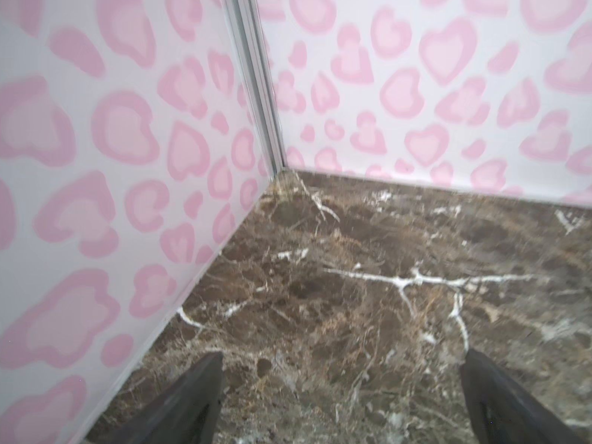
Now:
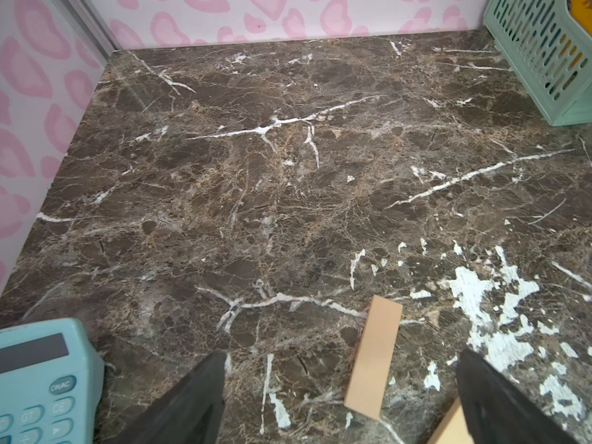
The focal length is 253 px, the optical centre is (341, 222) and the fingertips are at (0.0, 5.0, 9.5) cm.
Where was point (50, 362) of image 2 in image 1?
out of view
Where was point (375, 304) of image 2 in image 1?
out of view
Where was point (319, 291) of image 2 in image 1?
out of view
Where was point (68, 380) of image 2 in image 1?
out of view
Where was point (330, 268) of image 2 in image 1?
out of view
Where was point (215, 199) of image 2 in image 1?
[337, 358]
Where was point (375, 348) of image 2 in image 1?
out of view
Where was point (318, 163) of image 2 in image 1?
[467, 352]
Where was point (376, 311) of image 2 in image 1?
out of view
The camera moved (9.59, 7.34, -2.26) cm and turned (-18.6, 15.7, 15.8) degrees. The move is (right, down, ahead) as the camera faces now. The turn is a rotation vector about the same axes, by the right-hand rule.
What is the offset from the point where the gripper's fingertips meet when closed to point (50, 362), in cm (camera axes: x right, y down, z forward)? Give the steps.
In image 1: out of view, so can't triangulate
Estimated depth ≈ 19.7 cm
Right of the camera ≈ -22.8 cm
Down from the camera ≈ 10.3 cm
Offset = (right, down, depth) − fingertips = (-22.8, 10.3, 19.7) − (0.0, 5.0, 9.5) = (-22.8, 5.3, 10.2) cm
Is that point where the fingertips would close? no
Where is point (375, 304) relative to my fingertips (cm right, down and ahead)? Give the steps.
In image 1: out of view, so can't triangulate
Estimated depth ≈ 23.6 cm
Right of the camera ≈ 3.2 cm
Down from the camera ≈ 7.2 cm
Offset = (right, down, depth) − fingertips = (3.2, 7.2, 23.6) − (0.0, 5.0, 9.5) = (3.2, 2.2, 14.1) cm
Is that point where the fingertips would close? no
